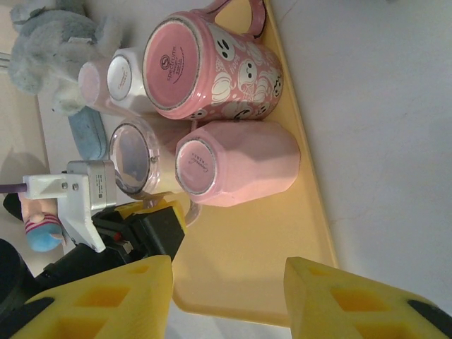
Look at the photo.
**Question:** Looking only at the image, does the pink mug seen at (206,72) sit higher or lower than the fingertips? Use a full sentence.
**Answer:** In the image, the pink mug seen at (206,72) appears higher than the fingertips.

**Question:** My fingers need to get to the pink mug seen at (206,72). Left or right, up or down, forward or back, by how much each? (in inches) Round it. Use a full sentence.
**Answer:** For the tool tip to get to the pink mug seen at (206,72), move it 1 inch left, 2 inches up and 6 inches forward.

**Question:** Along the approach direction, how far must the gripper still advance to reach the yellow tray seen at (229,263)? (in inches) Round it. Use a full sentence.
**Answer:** The yellow tray lies ahead of the gripper tips, along the gripper axis, by 8 inches.

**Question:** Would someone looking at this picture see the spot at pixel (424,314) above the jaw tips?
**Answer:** No.

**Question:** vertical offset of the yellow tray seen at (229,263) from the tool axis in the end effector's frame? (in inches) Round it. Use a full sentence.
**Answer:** The up/down offset of the yellow tray seen at (229,263) from the tool axis, in the gripper's own frame, is 8 inches down.

